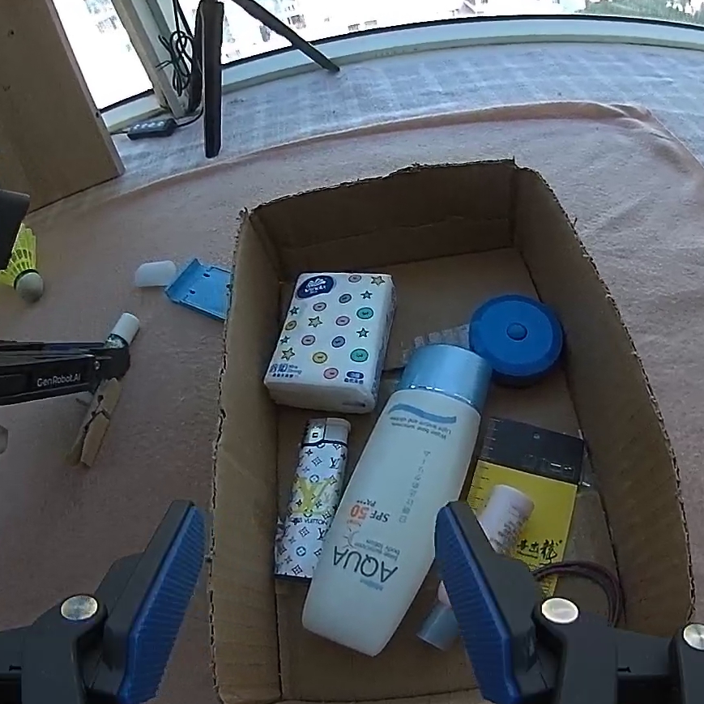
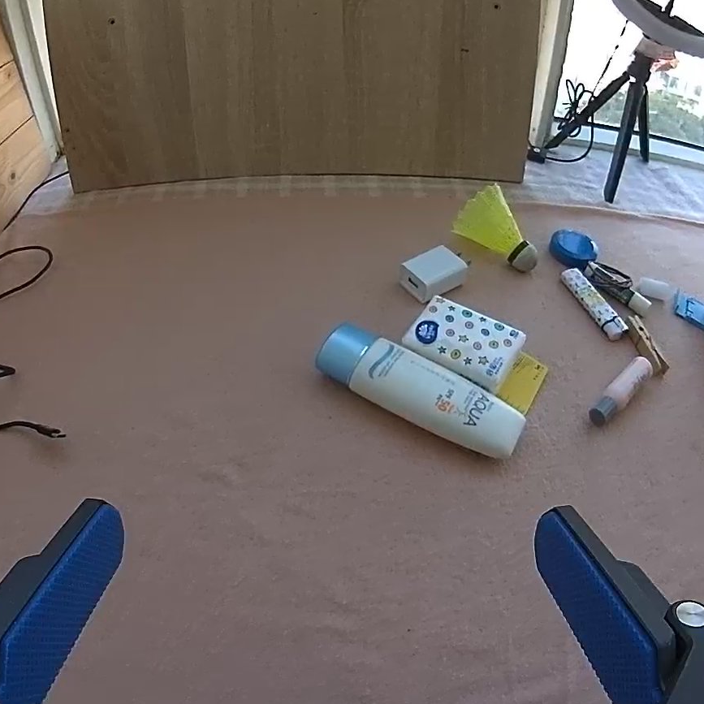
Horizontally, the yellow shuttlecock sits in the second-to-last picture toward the left.
